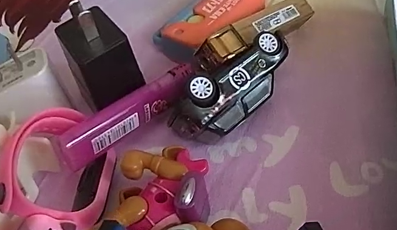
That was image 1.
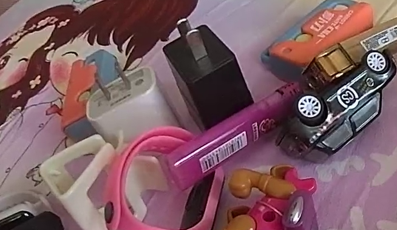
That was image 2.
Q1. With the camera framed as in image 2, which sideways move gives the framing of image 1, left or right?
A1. right

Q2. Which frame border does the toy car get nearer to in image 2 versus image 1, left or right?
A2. right

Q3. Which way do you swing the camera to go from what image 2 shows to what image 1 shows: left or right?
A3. right

